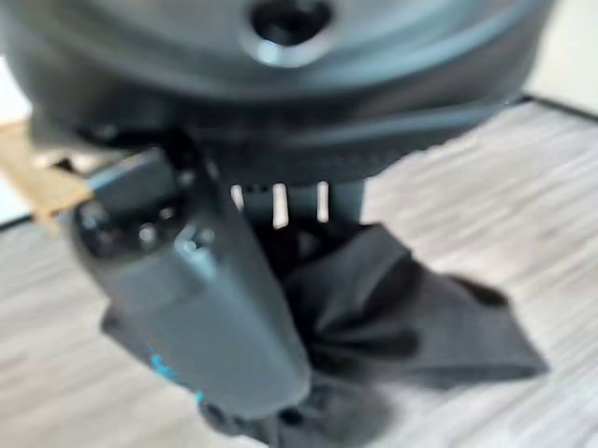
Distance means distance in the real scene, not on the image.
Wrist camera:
| Euclidean the spot at pixel [32, 57]–the spot at pixel [6, 331] | 135.1 cm. |
| sensor-to-spot at pixel [469, 191] distance | 111.5 cm. |
| the spot at pixel [32, 57] depth estimate | 4.4 cm. |
| the spot at pixel [371, 360] → the spot at pixel [428, 59] length | 9.2 cm. |
| the spot at pixel [6, 331] distance to camera | 92.4 cm. |
| the spot at pixel [37, 368] ↔ the spot at pixel [214, 179] distance | 116.0 cm. |
